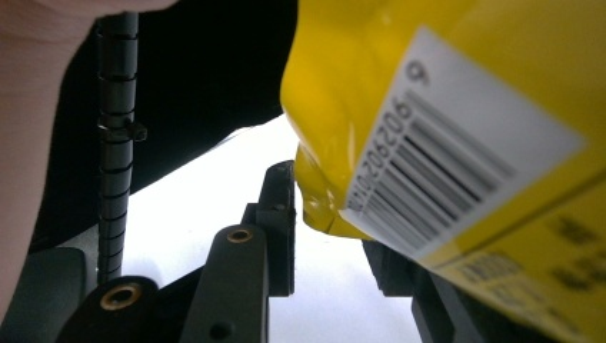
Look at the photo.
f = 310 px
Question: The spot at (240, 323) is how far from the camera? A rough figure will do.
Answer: 5 cm.

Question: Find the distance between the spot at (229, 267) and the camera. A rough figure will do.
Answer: 6 cm.

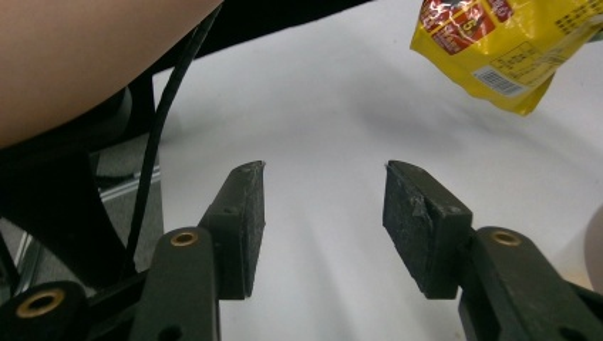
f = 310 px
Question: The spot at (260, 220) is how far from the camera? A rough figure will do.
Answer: 10 cm.

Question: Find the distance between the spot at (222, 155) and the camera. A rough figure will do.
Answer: 27 cm.

